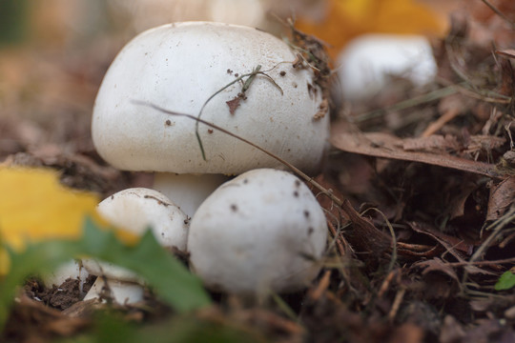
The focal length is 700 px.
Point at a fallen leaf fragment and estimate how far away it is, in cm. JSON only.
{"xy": [400, 153], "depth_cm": 24.5}
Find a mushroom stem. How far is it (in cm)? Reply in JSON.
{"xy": [187, 189], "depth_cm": 24.0}
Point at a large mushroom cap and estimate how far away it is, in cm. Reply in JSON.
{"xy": [186, 90], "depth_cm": 21.9}
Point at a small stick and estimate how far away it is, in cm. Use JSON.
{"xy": [247, 142], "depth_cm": 21.4}
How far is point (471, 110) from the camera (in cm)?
28.8
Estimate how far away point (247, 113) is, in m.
0.221
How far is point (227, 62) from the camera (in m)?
0.224
